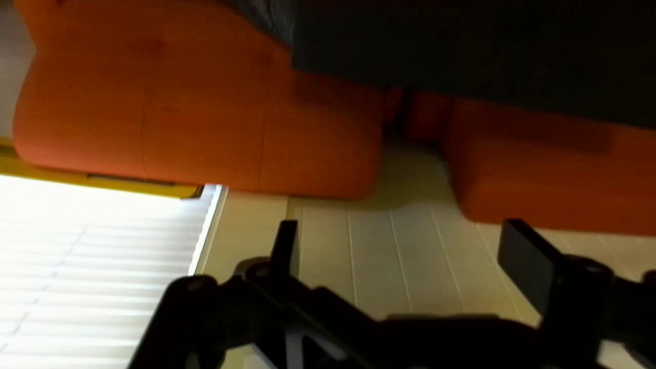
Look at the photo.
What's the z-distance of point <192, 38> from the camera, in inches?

26.0 in.

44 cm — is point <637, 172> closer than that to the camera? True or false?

False.

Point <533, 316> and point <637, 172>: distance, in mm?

383 mm.

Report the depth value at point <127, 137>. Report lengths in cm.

60.6 cm.

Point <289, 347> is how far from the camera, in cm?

9.8 cm.

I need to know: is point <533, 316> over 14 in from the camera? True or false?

True.

